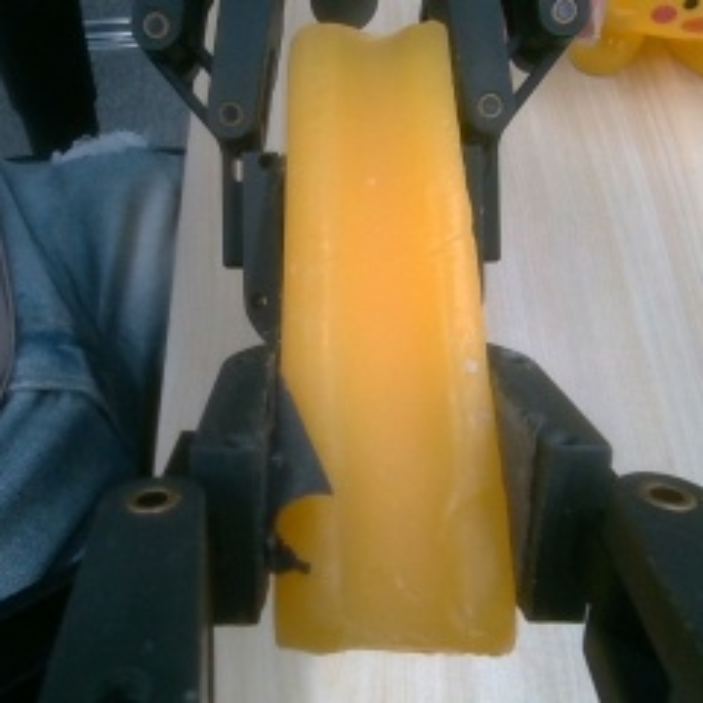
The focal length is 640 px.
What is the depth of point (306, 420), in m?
0.084
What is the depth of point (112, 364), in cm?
30.5
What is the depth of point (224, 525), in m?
0.071
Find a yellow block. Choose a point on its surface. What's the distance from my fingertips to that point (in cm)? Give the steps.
Where the fingertips would meet: pixel (365, 388), depth ≈ 11.2 cm
Yellow block: pixel (399, 540), depth ≈ 7.7 cm
Ahead = object depth - fingertip depth = 7.7 - 11.2 = -3.5 cm
Right of the fingertips ≈ 0.1 cm
Down from the fingertips ≈ 1.6 cm
Total distance = sqrt(ahead^2 + right^2 + down^2) = sqrt((-3.5)^2 + 0.1^2 + 1.6^2) = 3.8 cm
